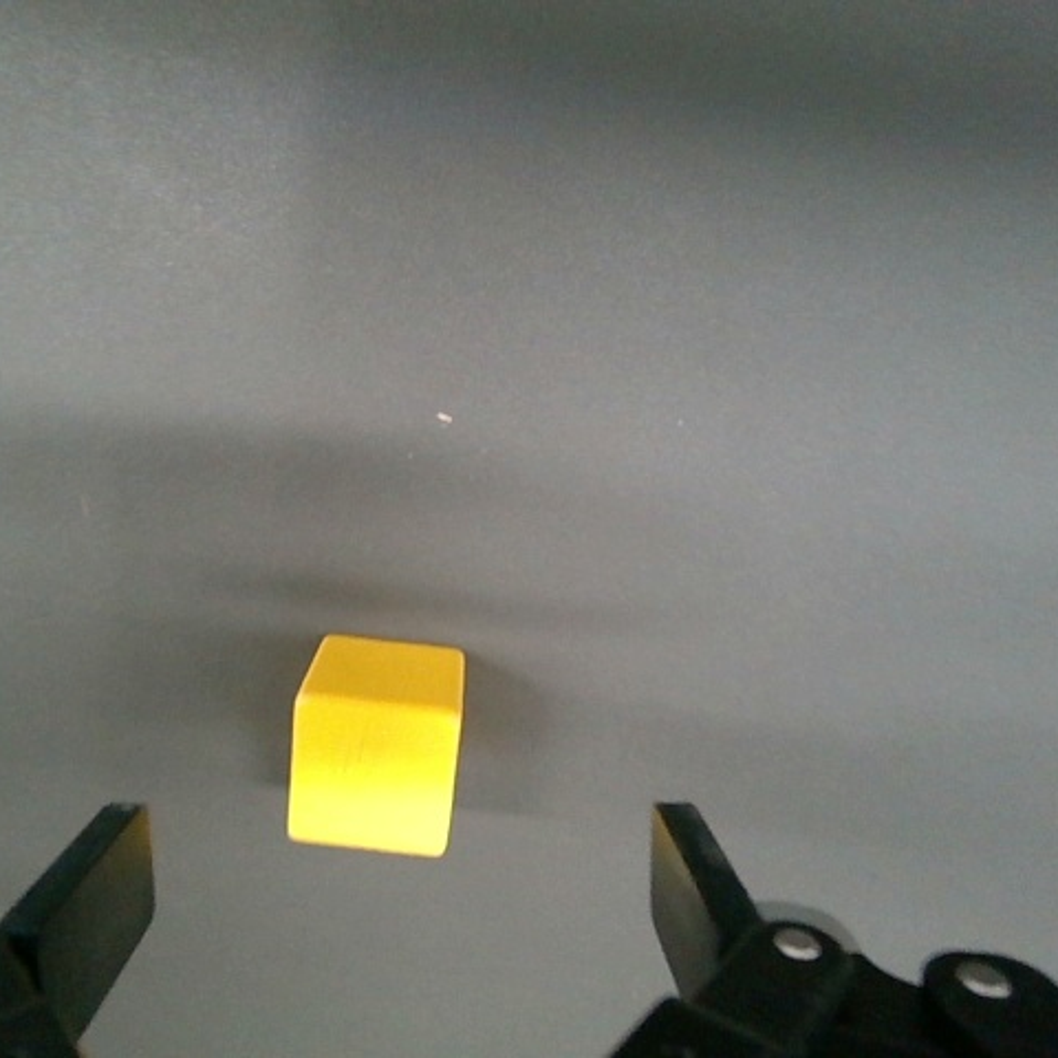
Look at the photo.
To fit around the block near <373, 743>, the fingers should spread 0.050m.
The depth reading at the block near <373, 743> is 0.251m.
